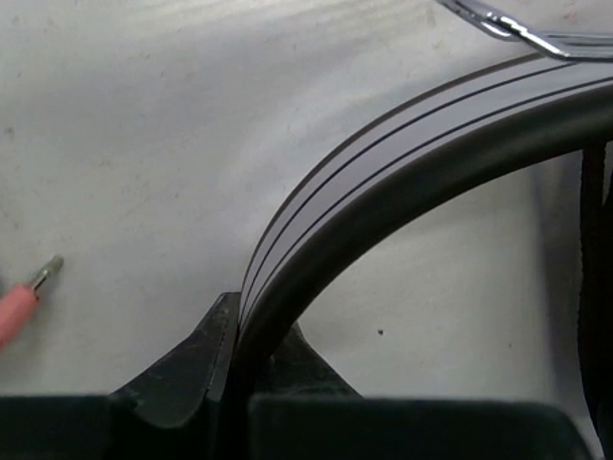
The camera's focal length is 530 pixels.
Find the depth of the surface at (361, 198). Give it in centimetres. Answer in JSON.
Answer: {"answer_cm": 8.3}
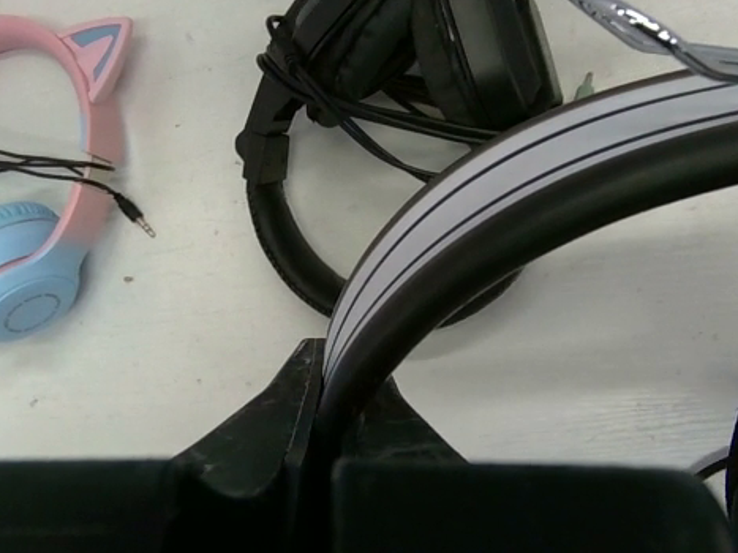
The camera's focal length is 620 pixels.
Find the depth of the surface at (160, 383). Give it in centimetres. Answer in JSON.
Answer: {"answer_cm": 39.2}
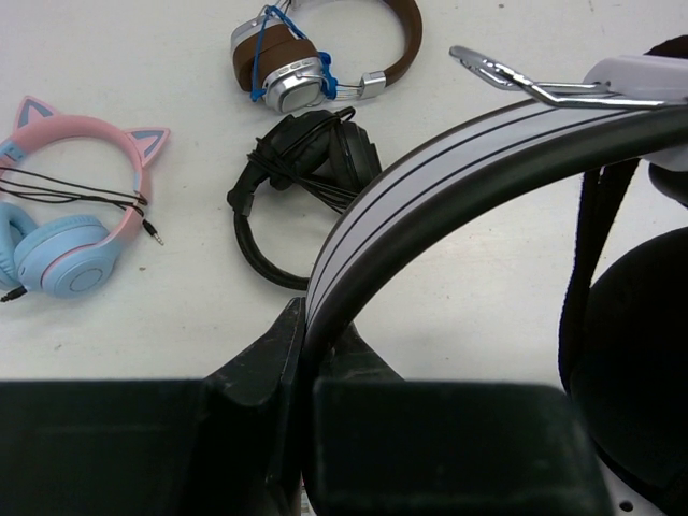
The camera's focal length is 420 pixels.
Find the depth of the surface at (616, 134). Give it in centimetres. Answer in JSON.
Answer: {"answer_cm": 7.1}
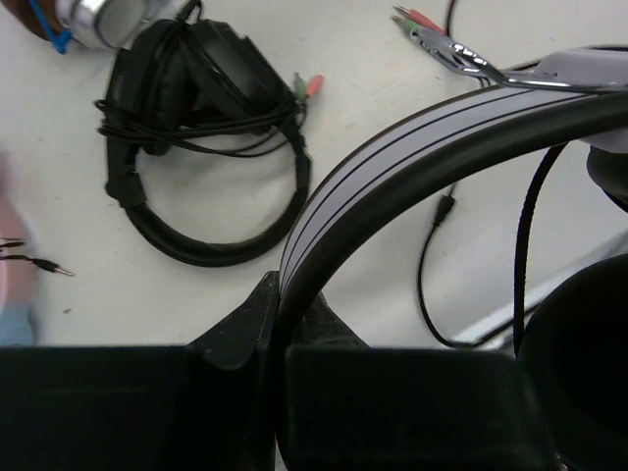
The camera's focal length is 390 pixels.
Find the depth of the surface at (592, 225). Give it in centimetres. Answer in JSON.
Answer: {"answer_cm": 33.8}
